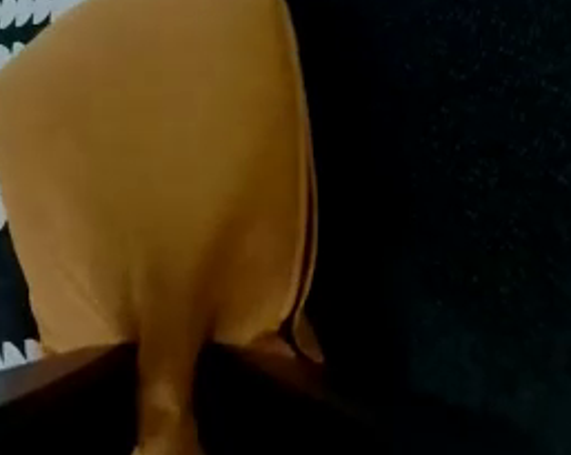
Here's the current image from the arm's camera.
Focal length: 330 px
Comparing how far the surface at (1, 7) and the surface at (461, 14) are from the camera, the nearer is the surface at (461, 14).
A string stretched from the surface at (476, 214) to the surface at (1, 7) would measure 0.40m.
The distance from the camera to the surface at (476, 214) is 0.14m.
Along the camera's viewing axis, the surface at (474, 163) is 0.14m out.
